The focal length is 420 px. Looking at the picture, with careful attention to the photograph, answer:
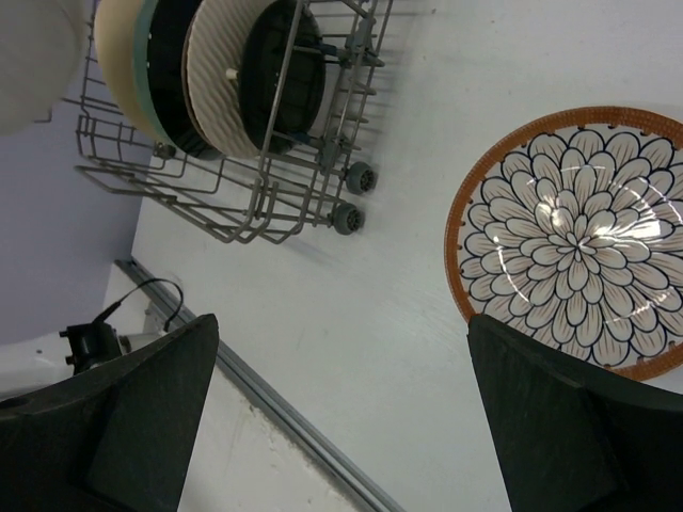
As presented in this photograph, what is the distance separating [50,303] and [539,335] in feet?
3.04

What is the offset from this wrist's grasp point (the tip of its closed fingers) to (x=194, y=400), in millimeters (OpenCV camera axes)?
(-44, 19, -23)

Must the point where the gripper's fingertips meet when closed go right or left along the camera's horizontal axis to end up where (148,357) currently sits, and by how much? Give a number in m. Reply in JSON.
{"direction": "left", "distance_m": 0.046}

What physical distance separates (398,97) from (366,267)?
18.8 centimetres

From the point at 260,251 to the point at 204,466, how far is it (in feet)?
1.18

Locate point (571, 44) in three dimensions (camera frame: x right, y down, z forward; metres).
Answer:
(0.186, -0.178, 0.344)

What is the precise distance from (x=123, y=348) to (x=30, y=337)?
0.38 metres

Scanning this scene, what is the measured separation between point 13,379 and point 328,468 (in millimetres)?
429

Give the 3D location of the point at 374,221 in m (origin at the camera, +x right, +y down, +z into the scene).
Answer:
(0.030, -0.042, 0.466)

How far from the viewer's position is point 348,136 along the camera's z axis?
494 millimetres

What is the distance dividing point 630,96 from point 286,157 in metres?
0.32

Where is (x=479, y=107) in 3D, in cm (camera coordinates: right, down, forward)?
(12.5, -14.3, 39.3)

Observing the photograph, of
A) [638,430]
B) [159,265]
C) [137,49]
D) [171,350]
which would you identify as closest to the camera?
[638,430]

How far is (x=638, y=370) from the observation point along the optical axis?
279mm

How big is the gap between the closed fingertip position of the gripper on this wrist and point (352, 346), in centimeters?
33.8

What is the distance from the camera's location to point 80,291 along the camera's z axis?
889 millimetres

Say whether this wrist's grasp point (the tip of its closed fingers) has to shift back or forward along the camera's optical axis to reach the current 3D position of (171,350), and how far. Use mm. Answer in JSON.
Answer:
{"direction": "back", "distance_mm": 39}

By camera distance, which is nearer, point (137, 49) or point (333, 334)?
point (137, 49)

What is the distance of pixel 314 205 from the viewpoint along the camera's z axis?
20.75 inches

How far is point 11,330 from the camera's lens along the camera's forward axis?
2.711 ft

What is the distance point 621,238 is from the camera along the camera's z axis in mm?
312

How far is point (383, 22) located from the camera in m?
0.46

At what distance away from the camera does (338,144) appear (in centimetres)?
40.7

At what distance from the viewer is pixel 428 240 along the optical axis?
42.1cm

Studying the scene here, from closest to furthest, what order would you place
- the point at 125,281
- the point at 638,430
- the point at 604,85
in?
1. the point at 638,430
2. the point at 604,85
3. the point at 125,281

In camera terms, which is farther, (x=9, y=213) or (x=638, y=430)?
(x=9, y=213)

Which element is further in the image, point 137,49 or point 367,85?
point 367,85
